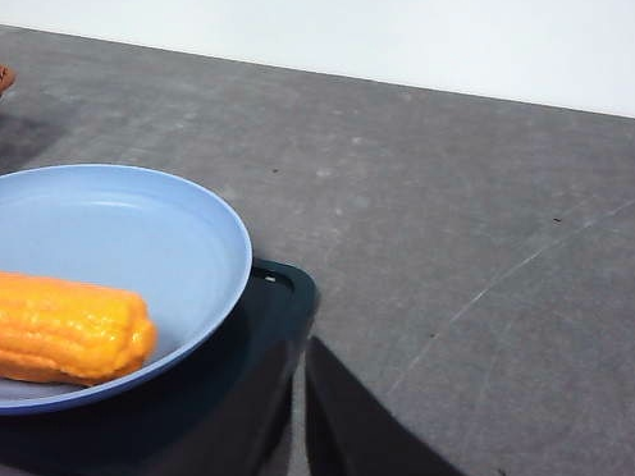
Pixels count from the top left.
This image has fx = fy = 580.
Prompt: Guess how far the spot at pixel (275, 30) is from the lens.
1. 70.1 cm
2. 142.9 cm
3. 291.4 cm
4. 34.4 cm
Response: 1

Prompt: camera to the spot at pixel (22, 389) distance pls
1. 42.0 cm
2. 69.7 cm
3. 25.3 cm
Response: 3

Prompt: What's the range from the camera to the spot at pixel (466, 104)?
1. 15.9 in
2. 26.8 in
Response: 2

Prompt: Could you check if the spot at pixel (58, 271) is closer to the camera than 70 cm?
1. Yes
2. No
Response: 1

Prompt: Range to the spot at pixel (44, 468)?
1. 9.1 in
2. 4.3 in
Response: 1

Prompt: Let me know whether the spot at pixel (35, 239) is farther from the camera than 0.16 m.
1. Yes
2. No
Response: 1

